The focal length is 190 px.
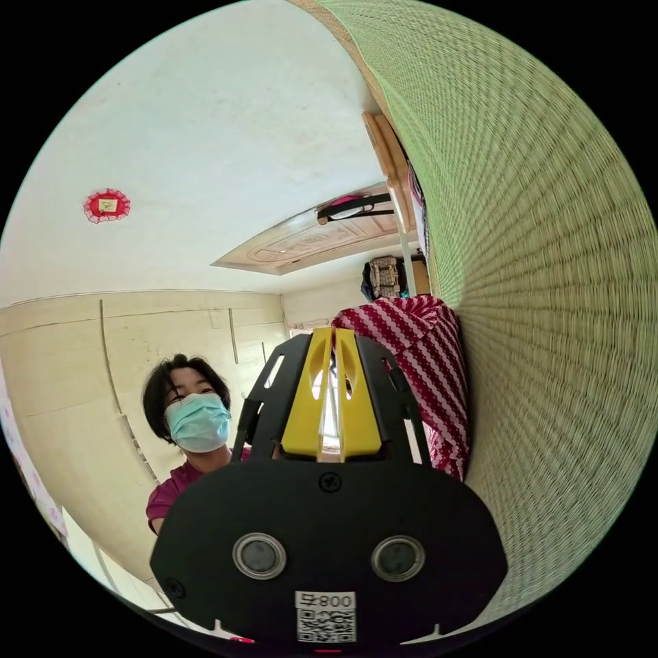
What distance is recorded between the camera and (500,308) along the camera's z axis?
0.085 m

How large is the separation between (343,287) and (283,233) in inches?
67.37

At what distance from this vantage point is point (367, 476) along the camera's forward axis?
45 millimetres

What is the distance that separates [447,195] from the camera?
0.141 m

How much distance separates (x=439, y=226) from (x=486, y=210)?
21.3cm

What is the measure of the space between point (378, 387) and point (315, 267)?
7.154 feet

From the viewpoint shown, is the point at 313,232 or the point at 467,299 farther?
the point at 313,232

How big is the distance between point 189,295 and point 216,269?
805 millimetres

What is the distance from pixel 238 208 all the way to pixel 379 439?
1.166 meters

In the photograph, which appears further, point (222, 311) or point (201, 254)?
point (222, 311)

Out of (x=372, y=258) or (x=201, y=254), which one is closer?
(x=201, y=254)

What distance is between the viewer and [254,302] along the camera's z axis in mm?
2962

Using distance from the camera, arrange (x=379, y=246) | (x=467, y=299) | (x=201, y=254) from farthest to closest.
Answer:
(x=379, y=246)
(x=201, y=254)
(x=467, y=299)

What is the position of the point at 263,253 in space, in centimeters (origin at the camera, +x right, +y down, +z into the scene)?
(-61.7, -73.0, 157.7)

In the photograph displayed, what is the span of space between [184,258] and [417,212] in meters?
1.666

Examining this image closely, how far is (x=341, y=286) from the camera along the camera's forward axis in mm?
2886

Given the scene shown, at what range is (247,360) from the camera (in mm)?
2792

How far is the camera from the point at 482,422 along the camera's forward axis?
0.376 feet

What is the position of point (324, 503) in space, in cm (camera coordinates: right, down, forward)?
(-0.2, 4.4, 3.9)

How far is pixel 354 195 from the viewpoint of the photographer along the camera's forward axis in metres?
0.841

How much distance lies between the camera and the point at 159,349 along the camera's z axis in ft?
5.566

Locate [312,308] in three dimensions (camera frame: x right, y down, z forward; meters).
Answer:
(-0.340, -0.438, 3.206)

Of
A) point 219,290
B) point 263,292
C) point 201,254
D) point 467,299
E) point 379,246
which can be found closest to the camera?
point 467,299
